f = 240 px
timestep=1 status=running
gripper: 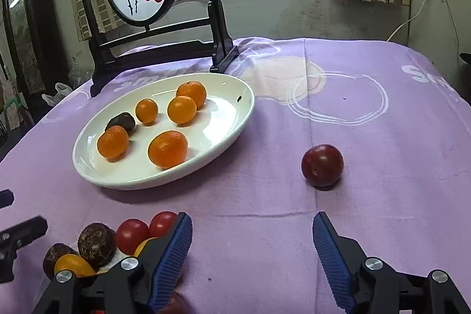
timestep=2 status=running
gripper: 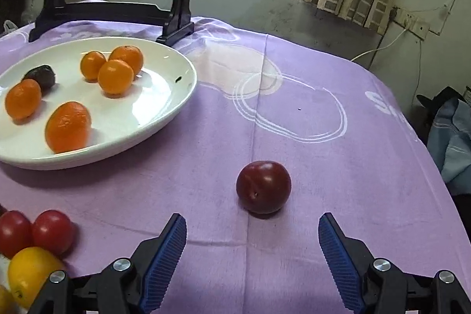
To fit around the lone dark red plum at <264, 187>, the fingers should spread 38 millimetres.
